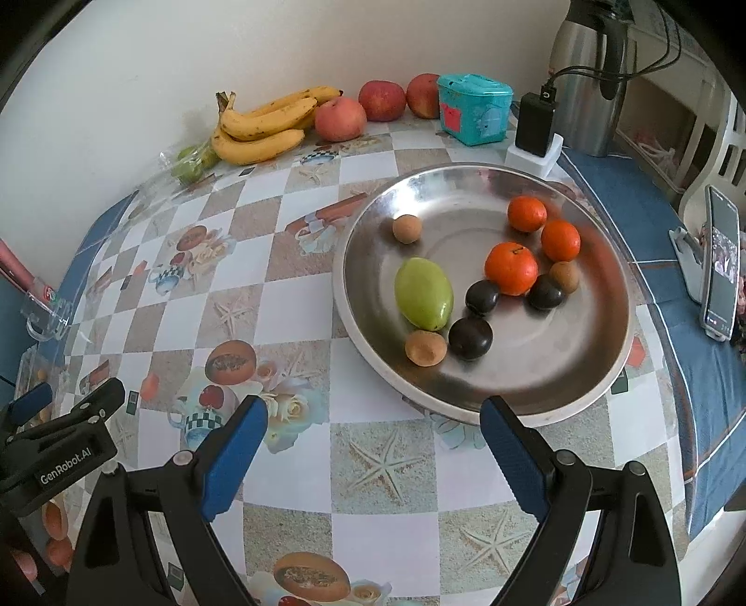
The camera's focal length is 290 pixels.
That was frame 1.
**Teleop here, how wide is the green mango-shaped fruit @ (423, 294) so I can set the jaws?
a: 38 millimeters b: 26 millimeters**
a: 38 millimeters

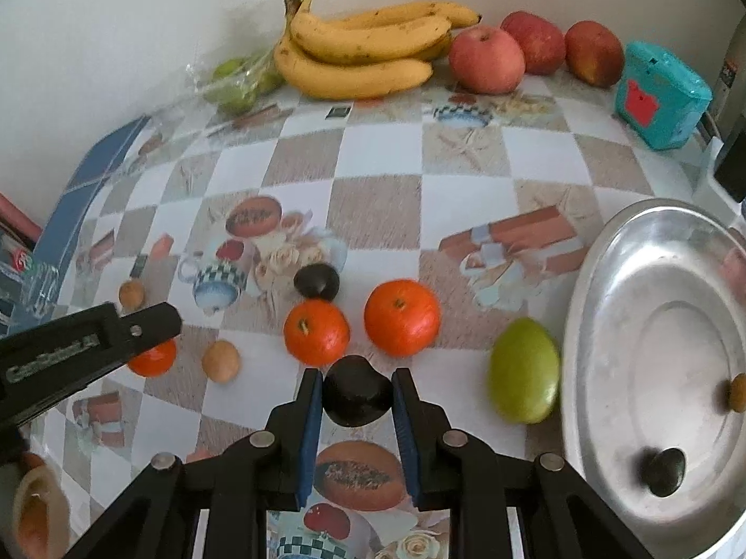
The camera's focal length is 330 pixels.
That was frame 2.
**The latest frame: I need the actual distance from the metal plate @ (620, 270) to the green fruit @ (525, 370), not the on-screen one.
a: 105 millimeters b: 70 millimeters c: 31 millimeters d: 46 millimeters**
a: 105 millimeters

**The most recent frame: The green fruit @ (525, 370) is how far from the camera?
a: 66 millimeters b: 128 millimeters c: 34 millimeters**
b: 128 millimeters

